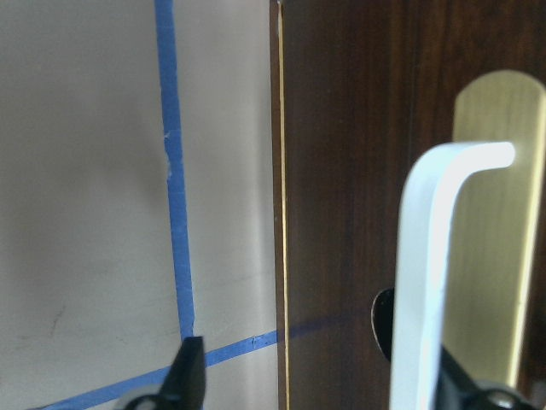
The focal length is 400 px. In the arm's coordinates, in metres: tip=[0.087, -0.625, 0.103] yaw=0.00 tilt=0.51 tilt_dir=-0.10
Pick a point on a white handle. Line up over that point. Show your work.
White handle: pixel (435, 181)
Spot straight below the gripper: (213, 274)
Error right in the picture ≈ 0.010 m
Error up in the picture ≈ 0.071 m
Picture right, in the arm's axes = (cos(yaw), sin(yaw)) = (cos(0.00), sin(0.00)) = (1.000, 0.000)
Picture up, in the arm's axes = (-sin(yaw), cos(yaw)) = (0.000, 1.000)
Move = error right × picture right + error up × picture up = 0.010 × (1.000, 0.000) + 0.071 × (0.000, 1.000) = (0.010, 0.071) m
Goal = tip + move = (0.087, -0.625) + (0.010, 0.071) = (0.097, -0.554) m
Distance to move = √(0.010² + 0.071²) = 0.072 m
Lined up before moving (within 0.02 m)? 0.072 ≥ 0.02, so no
